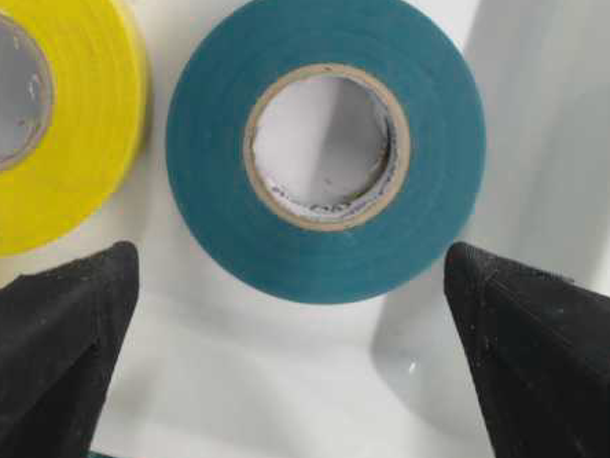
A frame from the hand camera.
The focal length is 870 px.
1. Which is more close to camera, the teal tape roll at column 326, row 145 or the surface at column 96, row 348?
The surface at column 96, row 348.
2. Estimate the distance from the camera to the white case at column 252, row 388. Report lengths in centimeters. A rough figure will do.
21 centimeters.
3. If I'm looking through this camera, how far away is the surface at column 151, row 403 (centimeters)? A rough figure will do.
19 centimeters.
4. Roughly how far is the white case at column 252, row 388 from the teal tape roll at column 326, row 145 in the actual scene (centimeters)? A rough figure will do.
6 centimeters.
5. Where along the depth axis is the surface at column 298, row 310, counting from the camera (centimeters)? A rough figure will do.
22 centimeters.
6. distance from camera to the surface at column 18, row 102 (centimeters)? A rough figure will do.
20 centimeters.
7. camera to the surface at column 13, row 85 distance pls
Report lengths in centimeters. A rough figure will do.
20 centimeters.
